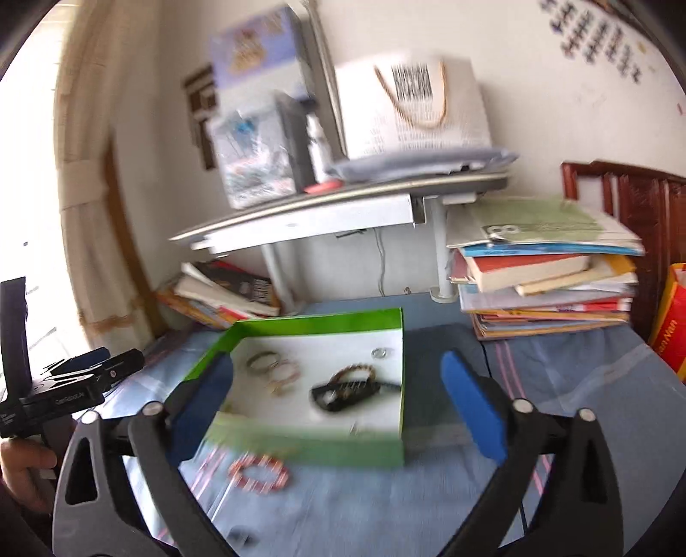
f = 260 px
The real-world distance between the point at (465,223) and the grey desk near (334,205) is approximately 20 cm.
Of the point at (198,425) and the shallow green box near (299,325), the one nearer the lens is the point at (198,425).
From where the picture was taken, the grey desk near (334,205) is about 26 cm away.
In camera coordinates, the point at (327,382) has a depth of 34 cm.
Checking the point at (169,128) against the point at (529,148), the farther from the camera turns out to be the point at (169,128).
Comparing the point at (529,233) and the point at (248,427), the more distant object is the point at (529,233).
